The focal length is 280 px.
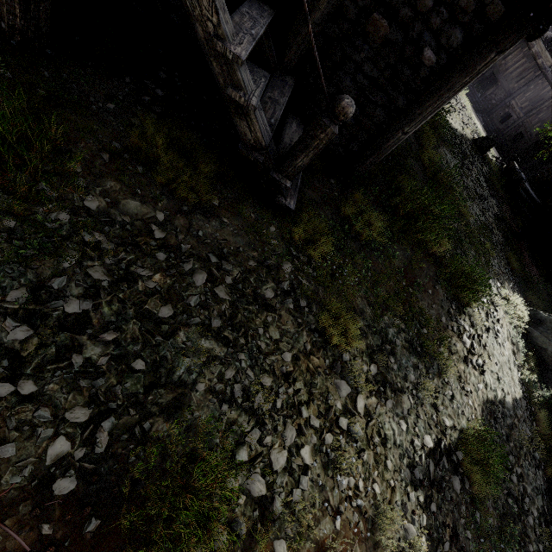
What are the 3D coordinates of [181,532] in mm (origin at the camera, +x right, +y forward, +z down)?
(-730, 2135, 1985)

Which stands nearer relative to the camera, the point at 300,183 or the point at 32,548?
the point at 32,548

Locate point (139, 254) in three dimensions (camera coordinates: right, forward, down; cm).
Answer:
(-152, 306, -23)

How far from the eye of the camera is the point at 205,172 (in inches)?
150

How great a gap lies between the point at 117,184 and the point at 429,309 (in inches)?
243

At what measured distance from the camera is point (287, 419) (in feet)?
10.9

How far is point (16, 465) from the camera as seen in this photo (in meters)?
1.95

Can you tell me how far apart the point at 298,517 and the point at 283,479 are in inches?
16.1

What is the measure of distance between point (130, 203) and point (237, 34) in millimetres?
2298

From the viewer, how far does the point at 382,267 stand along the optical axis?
18.7 ft

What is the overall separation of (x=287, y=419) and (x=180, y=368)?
4.75 feet

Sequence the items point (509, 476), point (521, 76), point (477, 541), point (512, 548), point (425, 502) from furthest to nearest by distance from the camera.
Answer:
point (521, 76) → point (509, 476) → point (512, 548) → point (477, 541) → point (425, 502)

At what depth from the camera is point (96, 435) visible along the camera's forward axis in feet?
7.42

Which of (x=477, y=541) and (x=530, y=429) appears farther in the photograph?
(x=530, y=429)

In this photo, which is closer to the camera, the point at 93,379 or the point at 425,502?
the point at 93,379

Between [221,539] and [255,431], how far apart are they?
35.0 inches

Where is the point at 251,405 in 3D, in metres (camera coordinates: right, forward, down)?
(-0.28, 3.12, 1.47)

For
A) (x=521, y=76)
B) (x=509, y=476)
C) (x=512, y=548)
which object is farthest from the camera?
(x=521, y=76)

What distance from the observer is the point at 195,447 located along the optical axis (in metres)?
2.64

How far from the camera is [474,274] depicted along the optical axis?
654 cm

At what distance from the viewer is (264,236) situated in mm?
4086

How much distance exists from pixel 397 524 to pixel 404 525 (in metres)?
0.14

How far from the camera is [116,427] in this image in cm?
237
